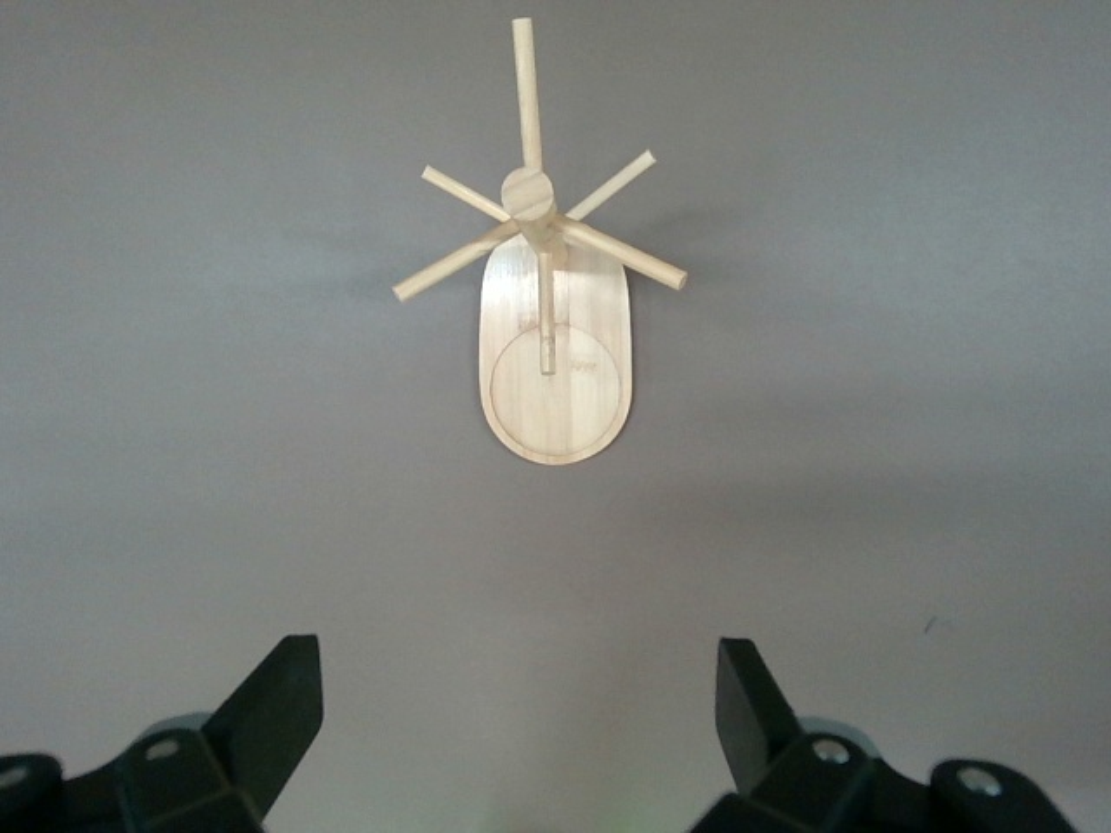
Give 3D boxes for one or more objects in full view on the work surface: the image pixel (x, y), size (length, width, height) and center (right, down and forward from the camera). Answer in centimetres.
- wooden mug rack: [589, 285]; [22.8, 19.6, 29.1]; [-0.9, -6.4, 46.9] cm

